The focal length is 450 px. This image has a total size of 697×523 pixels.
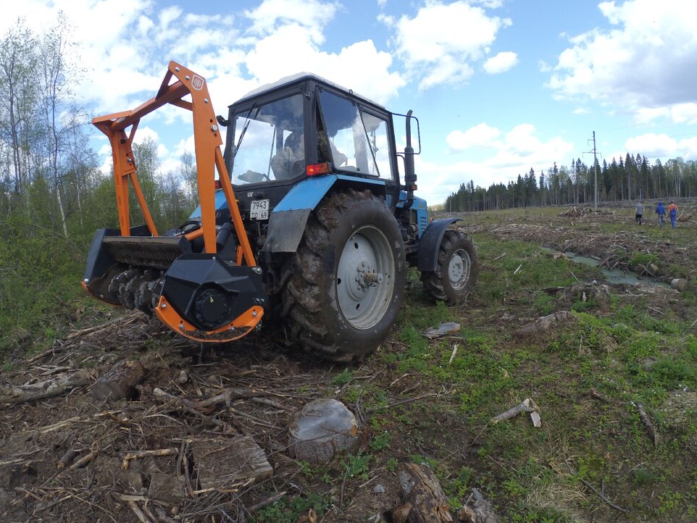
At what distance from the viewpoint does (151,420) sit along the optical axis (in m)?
2.92

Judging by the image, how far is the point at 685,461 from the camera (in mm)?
3008

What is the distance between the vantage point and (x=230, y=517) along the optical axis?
2281mm

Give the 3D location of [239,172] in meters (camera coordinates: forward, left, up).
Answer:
(4.83, 1.17, 0.95)

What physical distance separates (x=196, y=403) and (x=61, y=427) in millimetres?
842

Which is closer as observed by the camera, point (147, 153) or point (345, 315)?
point (345, 315)

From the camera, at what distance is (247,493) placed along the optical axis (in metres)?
2.42

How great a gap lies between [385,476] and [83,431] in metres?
1.90

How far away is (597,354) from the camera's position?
4234 millimetres

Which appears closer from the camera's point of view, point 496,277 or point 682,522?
point 682,522

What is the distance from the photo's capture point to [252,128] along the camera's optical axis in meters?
4.77

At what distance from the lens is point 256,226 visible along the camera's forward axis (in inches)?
166

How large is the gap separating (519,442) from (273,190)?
298 cm

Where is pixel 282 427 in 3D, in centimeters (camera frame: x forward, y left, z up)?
(300, 44, -109)

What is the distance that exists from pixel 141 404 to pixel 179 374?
1.31ft

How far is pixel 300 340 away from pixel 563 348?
251 cm

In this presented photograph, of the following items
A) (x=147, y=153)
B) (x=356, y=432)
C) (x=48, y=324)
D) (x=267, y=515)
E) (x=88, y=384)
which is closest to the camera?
(x=267, y=515)

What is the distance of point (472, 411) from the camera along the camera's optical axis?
3.43 m

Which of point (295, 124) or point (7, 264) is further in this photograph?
point (7, 264)

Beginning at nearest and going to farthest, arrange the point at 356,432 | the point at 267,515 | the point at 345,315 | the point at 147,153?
the point at 267,515 → the point at 356,432 → the point at 345,315 → the point at 147,153

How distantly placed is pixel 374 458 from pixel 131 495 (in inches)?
53.3

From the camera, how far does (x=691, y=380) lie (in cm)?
387

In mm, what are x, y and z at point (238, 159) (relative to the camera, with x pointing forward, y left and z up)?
(4871, 1190, 1102)
